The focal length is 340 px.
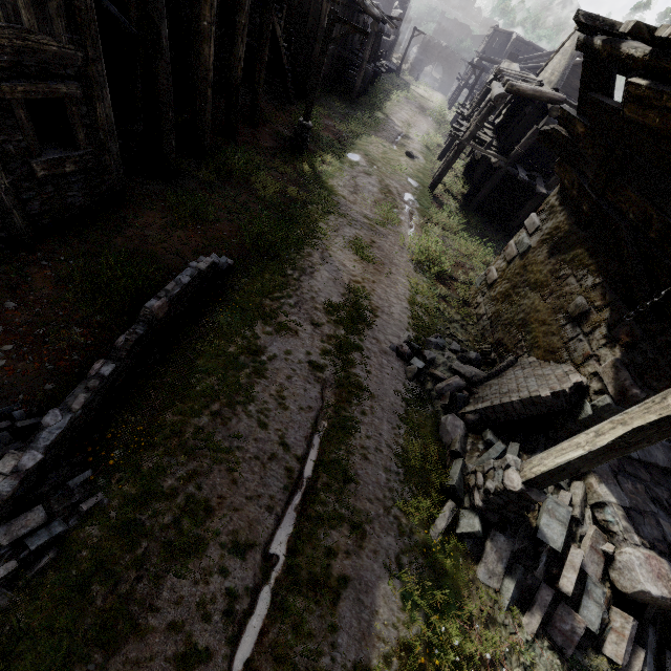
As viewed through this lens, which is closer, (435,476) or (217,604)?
(217,604)

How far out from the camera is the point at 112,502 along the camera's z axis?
3.82m

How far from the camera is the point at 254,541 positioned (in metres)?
4.03

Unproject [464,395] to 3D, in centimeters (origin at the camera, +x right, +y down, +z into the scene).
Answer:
(268, 125, 695)

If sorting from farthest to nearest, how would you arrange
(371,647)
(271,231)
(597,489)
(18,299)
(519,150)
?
(519,150) → (271,231) → (597,489) → (18,299) → (371,647)

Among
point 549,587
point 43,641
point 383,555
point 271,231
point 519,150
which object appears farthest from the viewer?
point 519,150

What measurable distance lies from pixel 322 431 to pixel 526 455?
12.7 ft

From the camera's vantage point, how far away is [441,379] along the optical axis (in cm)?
713

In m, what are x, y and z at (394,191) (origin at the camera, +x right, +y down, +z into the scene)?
(2.75, -6.69, 15.56)

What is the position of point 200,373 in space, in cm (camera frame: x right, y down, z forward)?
(-217, 62, 541)

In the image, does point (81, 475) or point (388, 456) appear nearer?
point (81, 475)

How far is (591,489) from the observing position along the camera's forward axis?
568 centimetres

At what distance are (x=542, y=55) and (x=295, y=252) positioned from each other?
151 feet

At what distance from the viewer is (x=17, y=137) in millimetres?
5316

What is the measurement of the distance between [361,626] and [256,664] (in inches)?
46.6

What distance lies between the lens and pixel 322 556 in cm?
419

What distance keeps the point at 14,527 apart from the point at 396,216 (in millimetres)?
13474

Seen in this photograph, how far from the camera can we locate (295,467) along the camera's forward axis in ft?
16.0

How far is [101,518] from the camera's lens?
3623 mm

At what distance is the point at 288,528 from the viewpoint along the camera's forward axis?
4277mm

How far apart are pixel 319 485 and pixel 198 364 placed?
273 centimetres

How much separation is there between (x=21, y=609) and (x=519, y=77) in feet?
83.8

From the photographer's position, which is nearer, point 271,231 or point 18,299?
point 18,299
